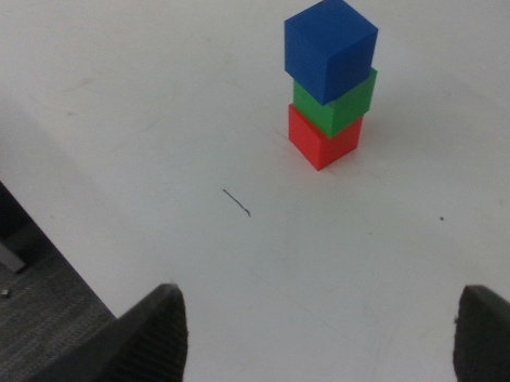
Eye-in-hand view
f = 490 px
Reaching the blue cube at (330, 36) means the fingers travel 0.018 metres to the right, 0.049 metres up and 0.278 metres forward.
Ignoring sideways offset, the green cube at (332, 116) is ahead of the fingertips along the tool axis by 0.302 metres.
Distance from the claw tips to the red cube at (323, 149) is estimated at 0.339 metres.
